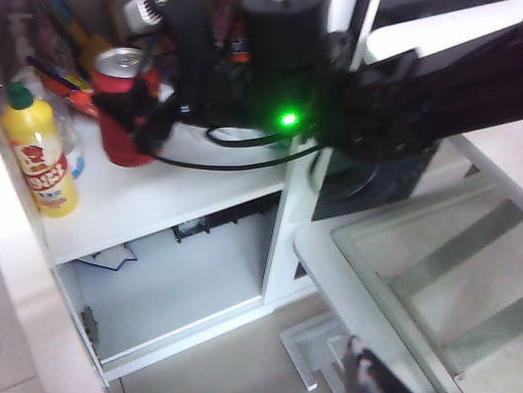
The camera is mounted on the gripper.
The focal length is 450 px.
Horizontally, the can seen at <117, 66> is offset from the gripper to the left.
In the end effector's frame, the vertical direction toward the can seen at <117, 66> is down.
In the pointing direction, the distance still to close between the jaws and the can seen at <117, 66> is 347 mm.
